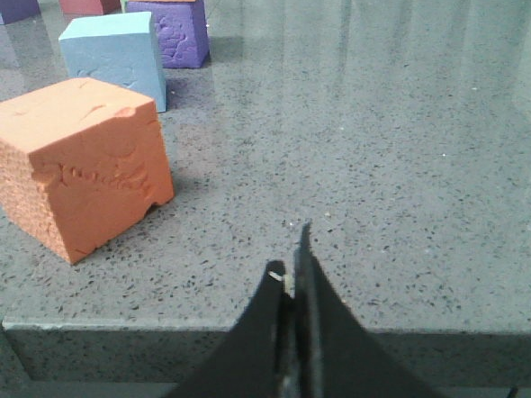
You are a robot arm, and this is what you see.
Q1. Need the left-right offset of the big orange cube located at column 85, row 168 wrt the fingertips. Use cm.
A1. 9 left

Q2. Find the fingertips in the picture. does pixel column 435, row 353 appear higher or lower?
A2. lower

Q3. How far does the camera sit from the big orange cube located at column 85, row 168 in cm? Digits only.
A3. 19

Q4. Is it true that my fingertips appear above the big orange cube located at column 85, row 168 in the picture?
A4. no

